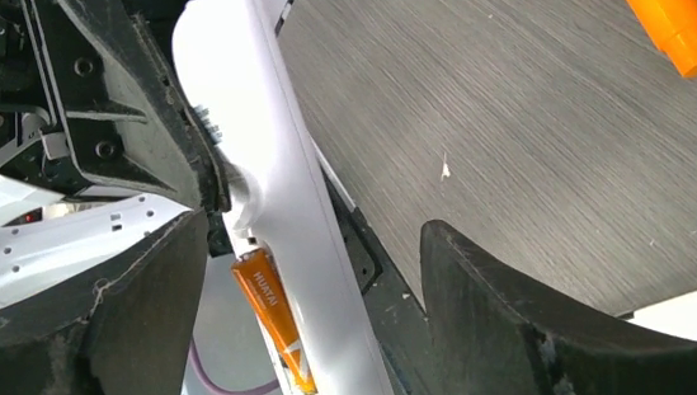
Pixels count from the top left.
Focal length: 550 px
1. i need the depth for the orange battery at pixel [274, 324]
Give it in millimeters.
153
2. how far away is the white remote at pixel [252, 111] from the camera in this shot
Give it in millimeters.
141
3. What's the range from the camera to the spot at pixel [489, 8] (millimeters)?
428
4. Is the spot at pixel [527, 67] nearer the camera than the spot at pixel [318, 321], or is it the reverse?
spot at pixel [318, 321]
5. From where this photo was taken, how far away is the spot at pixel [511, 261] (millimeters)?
410
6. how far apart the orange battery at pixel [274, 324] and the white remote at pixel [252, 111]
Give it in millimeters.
59
